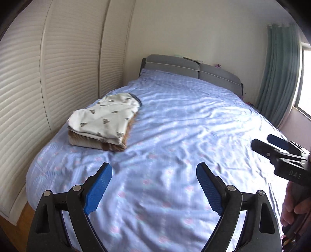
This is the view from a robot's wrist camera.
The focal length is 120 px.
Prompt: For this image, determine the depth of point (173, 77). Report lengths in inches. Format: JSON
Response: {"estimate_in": 58.4}

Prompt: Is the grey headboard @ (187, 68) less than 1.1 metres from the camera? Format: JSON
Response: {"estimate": false}

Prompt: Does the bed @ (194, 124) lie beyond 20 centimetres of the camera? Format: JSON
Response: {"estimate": true}

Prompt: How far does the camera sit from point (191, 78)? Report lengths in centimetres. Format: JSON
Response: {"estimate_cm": 157.0}

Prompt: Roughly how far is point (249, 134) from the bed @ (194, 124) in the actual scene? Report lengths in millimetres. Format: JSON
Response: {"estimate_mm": 357}

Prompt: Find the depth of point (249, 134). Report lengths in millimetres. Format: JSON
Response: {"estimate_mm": 503}

